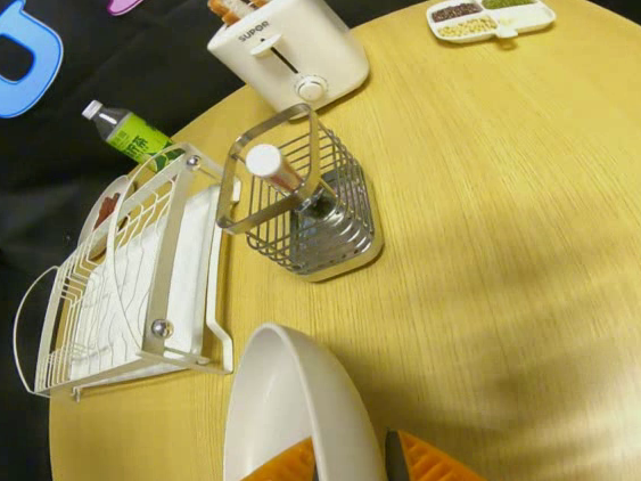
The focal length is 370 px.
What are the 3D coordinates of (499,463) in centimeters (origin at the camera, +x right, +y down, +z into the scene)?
(8.8, 12.6, 13.9)

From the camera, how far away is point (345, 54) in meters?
0.347

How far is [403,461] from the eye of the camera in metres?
0.099

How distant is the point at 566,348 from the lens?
15.3 cm

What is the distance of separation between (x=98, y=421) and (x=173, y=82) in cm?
69.1

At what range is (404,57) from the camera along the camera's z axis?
0.384m

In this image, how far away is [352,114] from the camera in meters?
0.369

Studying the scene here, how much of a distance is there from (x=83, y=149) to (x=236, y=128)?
0.509 metres

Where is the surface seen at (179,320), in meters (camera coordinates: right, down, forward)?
(-0.142, 0.086, 0.345)

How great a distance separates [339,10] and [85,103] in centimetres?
55.2

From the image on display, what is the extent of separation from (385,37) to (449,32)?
0.122m

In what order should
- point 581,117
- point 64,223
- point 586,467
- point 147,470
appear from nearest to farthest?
point 586,467
point 581,117
point 147,470
point 64,223

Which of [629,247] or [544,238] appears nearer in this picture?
[629,247]

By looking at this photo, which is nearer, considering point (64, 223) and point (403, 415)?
point (403, 415)

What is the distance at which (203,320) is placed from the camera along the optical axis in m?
0.299

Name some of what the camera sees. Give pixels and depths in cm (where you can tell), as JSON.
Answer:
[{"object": "wooden table", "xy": [593, 239], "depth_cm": 17.3}, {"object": "white plate", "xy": [292, 410]}, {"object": "metal wire basket", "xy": [307, 206]}, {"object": "white wire dish rack", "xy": [139, 285]}, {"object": "green-labelled bottle", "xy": [126, 131], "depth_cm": 45.2}, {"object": "cream toaster", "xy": [292, 46], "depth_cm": 32.2}]

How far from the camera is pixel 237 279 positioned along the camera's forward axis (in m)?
0.332

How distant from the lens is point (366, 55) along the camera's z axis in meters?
0.436
